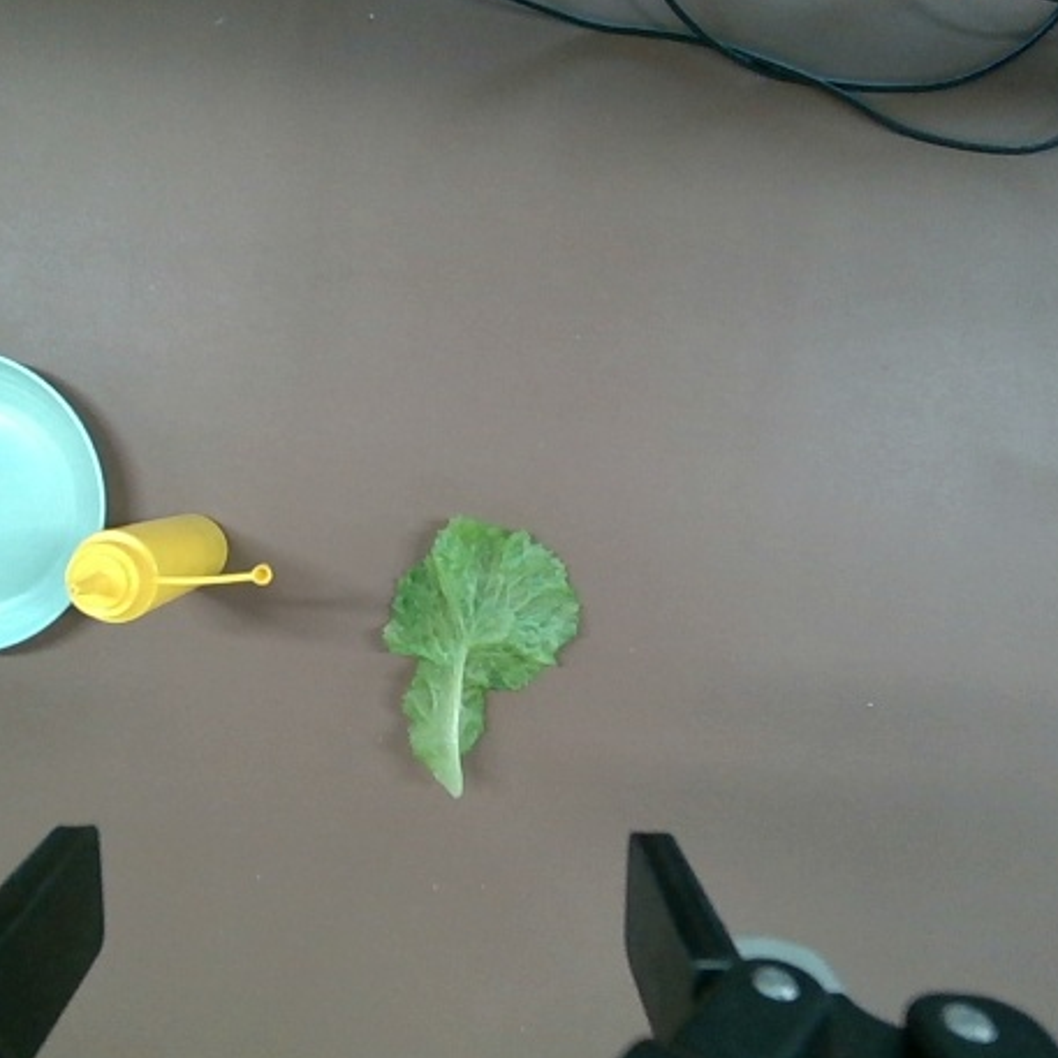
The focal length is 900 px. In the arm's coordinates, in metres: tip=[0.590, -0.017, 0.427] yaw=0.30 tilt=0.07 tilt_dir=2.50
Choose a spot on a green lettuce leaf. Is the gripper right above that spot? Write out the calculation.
Green lettuce leaf: at (478, 619)
Going straight down, the gripper lands at: (436, 582)
Error right in the image ≈ 0.026 m
Error up in the image ≈ -0.023 m
Image right, in the arm's axes = (cos(yaw), sin(yaw)) = (cos(0.30), sin(0.30)) = (0.955, 0.296)
Image up, in the arm's axes = (-sin(yaw), cos(yaw)) = (-0.296, 0.955)
Move = error right × image right + error up × image up = 0.026 × (0.955, 0.296) + (-0.023) × (-0.296, 0.955) = (0.032, -0.014) m
Goal = tip + move = (0.590, -0.017) + (0.032, -0.014) = (0.622, -0.031) m
Distance to move = √(0.032² + (-0.014)²) = 0.035 m
Lined up (within 0.02 m)? 0.035 ≥ 0.02, so no
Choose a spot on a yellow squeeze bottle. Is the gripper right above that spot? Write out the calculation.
Yellow squeeze bottle: at (144, 570)
Going straight down, the gripper lands at: (436, 582)
Error right in the image ≈ -0.144 m
Error up in the image ≈ 0.022 m
Image right, in the arm's axes = (cos(yaw), sin(yaw)) = (cos(0.30), sin(0.30)) = (0.955, 0.296)
Image up, in the arm's axes = (-sin(yaw), cos(yaw)) = (-0.296, 0.955)
Move = error right × image right + error up × image up = -0.144 × (0.955, 0.296) + 0.022 × (-0.296, 0.955) = (-0.144, -0.022) m
Goal = tip + move = (0.590, -0.017) + (-0.144, -0.022) = (0.446, -0.039) m
Distance to move = √((-0.144)² + (-0.022)²) = 0.146 m
Lined up (within 0.02 m)? 0.146 ≥ 0.02, so no
